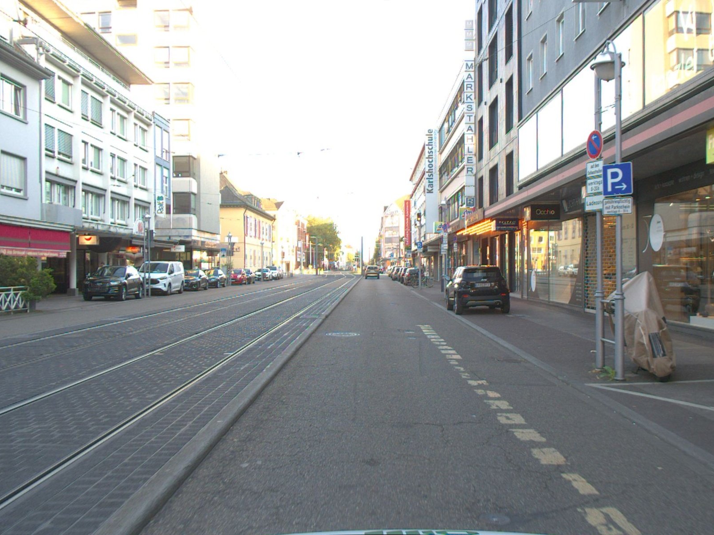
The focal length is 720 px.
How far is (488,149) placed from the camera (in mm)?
39971

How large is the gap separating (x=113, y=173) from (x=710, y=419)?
45.3 m

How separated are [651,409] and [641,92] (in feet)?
40.0

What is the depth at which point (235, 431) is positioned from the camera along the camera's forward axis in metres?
6.70

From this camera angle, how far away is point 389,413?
7.55 metres

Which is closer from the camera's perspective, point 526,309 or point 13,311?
point 526,309

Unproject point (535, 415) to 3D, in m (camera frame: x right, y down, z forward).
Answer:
(1.88, 1.48, 7.50)

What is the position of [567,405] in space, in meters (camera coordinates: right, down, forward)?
(2.37, 1.48, 8.01)

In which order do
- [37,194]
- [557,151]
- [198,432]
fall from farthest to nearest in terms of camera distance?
[37,194] → [557,151] → [198,432]

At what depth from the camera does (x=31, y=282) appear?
26.6 meters

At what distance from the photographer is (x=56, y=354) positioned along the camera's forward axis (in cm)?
1233

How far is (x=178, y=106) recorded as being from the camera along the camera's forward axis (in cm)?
6707

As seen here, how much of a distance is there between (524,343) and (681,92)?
5.55m

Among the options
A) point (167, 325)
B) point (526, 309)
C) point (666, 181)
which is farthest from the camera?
point (526, 309)

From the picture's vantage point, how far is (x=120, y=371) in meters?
10.2

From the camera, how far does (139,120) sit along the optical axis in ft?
171

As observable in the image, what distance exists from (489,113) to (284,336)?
28133 millimetres

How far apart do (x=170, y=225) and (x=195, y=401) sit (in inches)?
2417

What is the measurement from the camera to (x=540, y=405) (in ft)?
26.6

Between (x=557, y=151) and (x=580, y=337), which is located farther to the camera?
(x=557, y=151)

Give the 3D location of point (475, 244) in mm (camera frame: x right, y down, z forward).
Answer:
(8002, -1501, 48539)

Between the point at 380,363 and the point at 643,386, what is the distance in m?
4.03

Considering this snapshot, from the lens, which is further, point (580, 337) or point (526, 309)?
point (526, 309)
